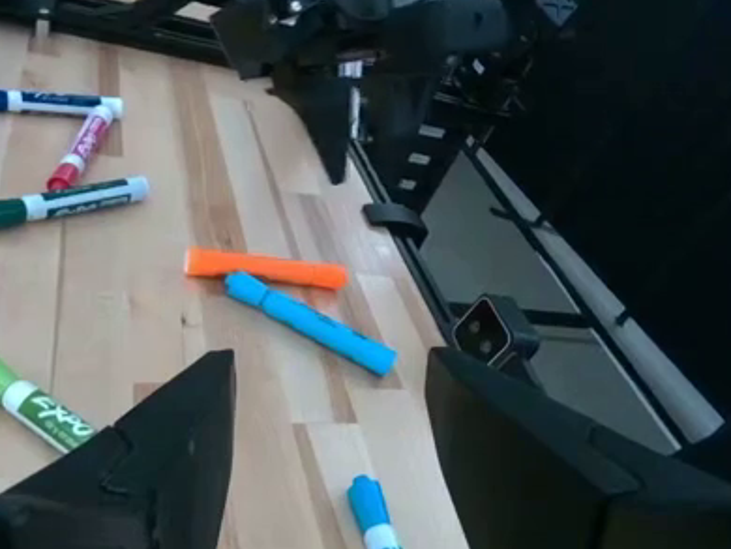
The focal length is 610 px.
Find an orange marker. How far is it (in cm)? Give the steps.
Location: (208, 265)
Edges: (185, 261), (346, 276)
Apparent size = √((346 - 185)² + (276 - 261)²) = 162 px
Actual size ≈ 11.9 cm
Distance = focal length × actual size / apparent size = 610 × 11.9 / 162 = 44.8 cm
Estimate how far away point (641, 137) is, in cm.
206.1
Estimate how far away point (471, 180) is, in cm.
263.8
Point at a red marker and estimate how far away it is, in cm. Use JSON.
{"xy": [72, 167], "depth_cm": 43.9}
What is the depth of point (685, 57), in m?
1.921
